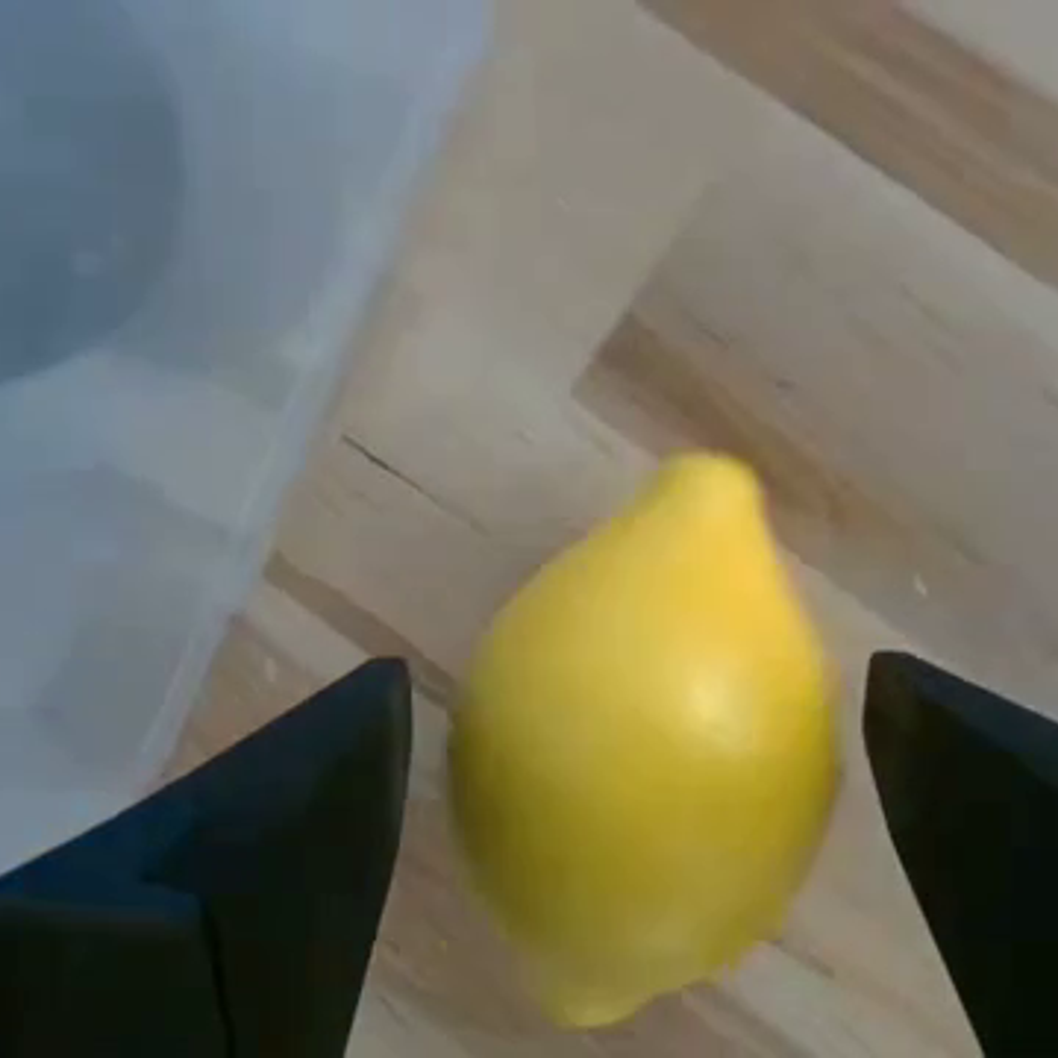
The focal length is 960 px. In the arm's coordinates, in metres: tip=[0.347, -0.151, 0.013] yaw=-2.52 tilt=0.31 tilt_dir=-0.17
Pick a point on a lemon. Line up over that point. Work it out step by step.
Lemon: pixel (648, 733)
Going straight down, the gripper lands at: (650, 692)
Gap right in the image ≈ 0.001 m
Gap up in the image ≈ 0.000 m
Image right, in the arm's axes = (cos(yaw), sin(yaw)) = (cos(-2.52), sin(-2.52)) = (-0.813, -0.582)
Image up, in the arm's axes = (-sin(yaw), cos(yaw)) = (0.582, -0.813)
Move = gap right · image right + gap up · image up = 0.001 · (-0.813, -0.582) + 0.000 · (0.582, -0.813) = (-0.001, -0.001) m
Target = tip + move = (0.347, -0.151) + (-0.001, -0.001) = (0.346, -0.152) m
Length of the move = √((-0.001)² + (-0.001)²) = 0.001 m
Lined up to begin with (within 0.02 m)? 0.001 < 0.02, so yes
